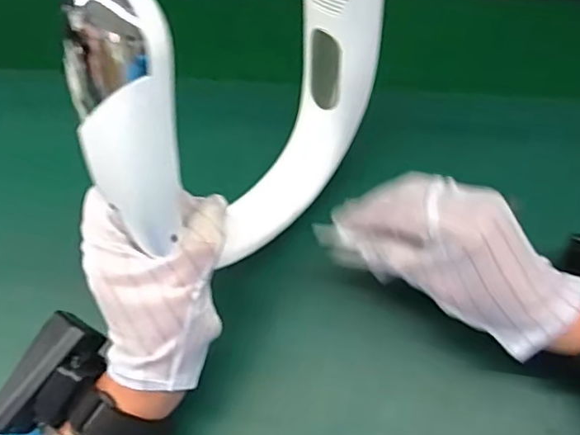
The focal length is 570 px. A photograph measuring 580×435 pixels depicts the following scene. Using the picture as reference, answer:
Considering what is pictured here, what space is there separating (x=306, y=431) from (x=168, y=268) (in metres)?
0.163

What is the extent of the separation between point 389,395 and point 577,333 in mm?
140

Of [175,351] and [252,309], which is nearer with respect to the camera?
[175,351]

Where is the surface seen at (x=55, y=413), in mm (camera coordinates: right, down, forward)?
(-130, 111, 347)

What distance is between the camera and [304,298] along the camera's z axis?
427 millimetres

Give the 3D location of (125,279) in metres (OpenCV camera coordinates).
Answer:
(-0.088, 0.034, 0.328)

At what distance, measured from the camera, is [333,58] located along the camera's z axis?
369mm

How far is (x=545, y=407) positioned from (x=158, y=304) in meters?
0.255

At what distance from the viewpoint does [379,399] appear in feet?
1.288

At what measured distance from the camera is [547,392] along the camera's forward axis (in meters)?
0.362

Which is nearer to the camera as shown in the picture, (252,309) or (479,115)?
(252,309)

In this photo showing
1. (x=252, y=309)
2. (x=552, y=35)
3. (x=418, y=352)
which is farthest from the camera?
(x=552, y=35)

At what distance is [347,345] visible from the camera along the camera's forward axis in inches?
16.18

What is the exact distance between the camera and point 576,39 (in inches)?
21.80

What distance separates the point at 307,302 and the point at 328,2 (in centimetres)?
21.0

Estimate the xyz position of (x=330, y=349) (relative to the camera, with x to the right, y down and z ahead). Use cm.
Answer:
(3.1, 9.6, 41.5)

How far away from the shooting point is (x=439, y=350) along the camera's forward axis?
1.257 feet

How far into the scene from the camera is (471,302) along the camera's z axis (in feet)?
1.033

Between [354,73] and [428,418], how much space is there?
0.236 metres

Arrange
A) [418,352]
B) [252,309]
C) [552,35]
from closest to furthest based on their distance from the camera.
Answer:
1. [418,352]
2. [252,309]
3. [552,35]

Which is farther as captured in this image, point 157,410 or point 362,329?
point 362,329

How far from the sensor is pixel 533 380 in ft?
1.194

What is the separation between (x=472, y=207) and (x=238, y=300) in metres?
0.200
